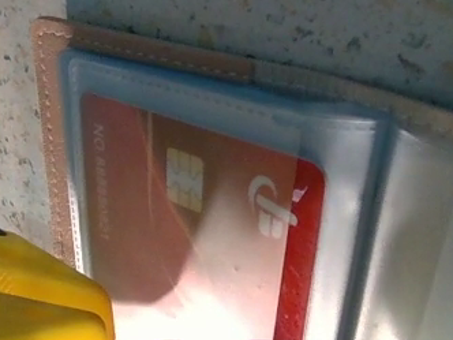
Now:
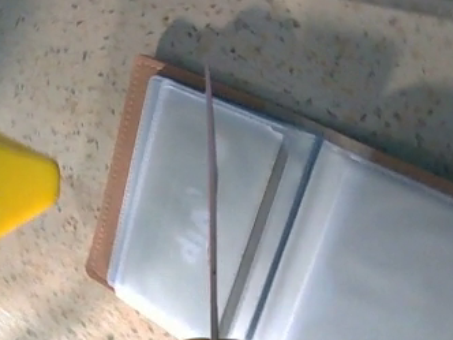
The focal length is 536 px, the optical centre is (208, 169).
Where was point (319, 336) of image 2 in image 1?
out of view
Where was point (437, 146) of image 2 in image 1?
out of view
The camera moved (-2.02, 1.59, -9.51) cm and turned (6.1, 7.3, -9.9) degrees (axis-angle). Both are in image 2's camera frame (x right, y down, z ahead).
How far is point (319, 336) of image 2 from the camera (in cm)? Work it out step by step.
Match in image 1: out of view, so can't triangulate
Depth by eye ≈ 17.7 cm
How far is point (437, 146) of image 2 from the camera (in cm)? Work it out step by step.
Match in image 1: out of view, so can't triangulate
Depth by eye ≈ 16.0 cm
